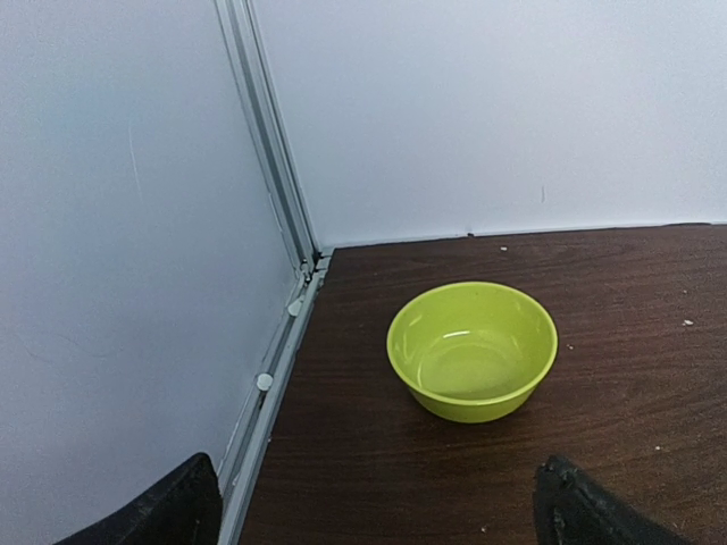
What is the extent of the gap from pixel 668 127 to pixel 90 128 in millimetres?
570

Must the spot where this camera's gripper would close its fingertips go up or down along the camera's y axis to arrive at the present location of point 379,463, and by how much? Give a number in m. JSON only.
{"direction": "down", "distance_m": 0.066}

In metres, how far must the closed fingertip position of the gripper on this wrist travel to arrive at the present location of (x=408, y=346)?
0.180

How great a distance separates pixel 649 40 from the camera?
29.3cm

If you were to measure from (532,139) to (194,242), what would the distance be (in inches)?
14.54

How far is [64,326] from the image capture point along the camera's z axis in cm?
16.6

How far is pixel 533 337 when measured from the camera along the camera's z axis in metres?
0.251

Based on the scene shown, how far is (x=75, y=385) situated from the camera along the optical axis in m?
0.168

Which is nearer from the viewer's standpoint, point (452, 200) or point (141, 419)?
point (141, 419)

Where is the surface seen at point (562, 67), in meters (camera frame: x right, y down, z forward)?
(0.207, -0.237, 0.337)

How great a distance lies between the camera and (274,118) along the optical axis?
399 mm

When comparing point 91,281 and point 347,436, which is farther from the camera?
point 347,436

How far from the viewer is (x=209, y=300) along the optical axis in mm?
313

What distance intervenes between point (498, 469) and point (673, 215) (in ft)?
1.429

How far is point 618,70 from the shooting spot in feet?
1.062

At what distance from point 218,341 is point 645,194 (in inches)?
20.60

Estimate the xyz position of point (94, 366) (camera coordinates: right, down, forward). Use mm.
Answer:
(-167, 49, 185)

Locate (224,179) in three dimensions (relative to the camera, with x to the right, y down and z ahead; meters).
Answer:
(-0.145, -0.102, 0.345)

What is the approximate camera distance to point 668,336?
260mm

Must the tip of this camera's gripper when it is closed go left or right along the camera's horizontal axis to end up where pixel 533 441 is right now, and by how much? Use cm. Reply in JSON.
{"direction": "right", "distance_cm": 10.5}

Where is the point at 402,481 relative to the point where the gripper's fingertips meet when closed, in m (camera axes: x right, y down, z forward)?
(0.018, 0.073, 0.128)

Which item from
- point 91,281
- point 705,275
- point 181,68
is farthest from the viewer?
point 705,275

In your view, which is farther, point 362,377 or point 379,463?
point 362,377

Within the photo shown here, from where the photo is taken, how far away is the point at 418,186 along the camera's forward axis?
17.61 inches

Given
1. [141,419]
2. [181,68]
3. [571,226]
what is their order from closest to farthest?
[141,419]
[181,68]
[571,226]

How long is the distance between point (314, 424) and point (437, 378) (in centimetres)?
9.8

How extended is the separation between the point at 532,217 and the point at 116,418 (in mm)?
474
